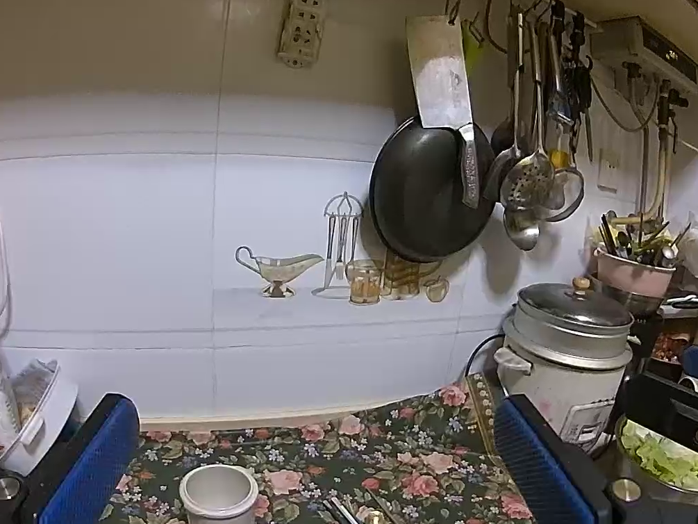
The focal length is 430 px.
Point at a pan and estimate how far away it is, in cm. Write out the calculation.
Pixel: (427, 191)
Edges: (371, 217), (460, 171)
Size in the image = sqrt((460 - 371)^2 + (217 - 171)^2) = 100 px
Actual size ≈ 14.9 cm
Distance = focal length * actual size / size in the image = 430 * 14.9 / 100 = 64.1 cm
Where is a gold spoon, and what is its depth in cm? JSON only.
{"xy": [376, 521], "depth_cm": 50.7}
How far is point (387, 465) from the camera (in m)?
0.640
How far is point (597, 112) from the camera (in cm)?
73.8
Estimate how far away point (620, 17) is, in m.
0.577
